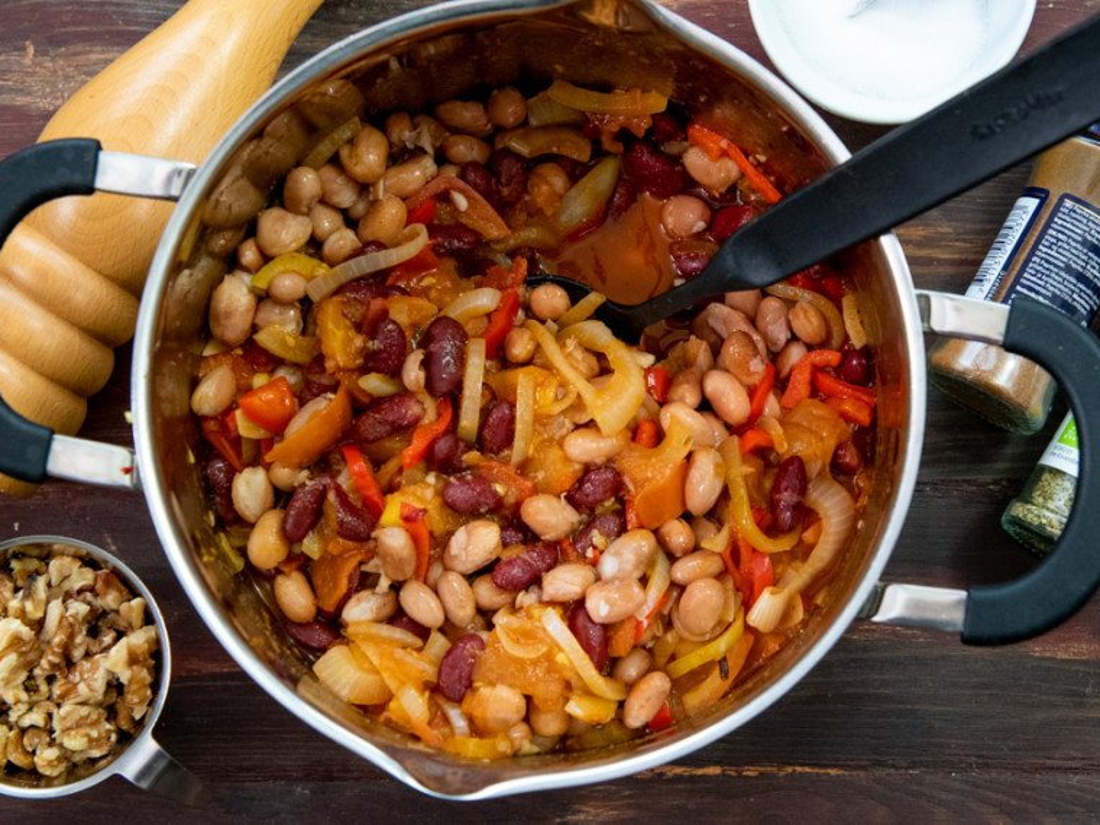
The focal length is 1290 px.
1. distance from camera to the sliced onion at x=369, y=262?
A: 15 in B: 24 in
A
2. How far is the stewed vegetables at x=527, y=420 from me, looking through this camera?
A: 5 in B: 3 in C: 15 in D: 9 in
C
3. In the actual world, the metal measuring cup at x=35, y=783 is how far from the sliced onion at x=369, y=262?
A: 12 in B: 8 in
B
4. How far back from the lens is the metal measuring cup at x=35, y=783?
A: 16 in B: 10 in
A
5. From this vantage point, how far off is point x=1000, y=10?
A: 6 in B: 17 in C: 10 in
B
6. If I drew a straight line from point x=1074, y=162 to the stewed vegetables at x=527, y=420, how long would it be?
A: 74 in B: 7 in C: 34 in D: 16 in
B
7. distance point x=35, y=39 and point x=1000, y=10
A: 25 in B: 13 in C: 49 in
B
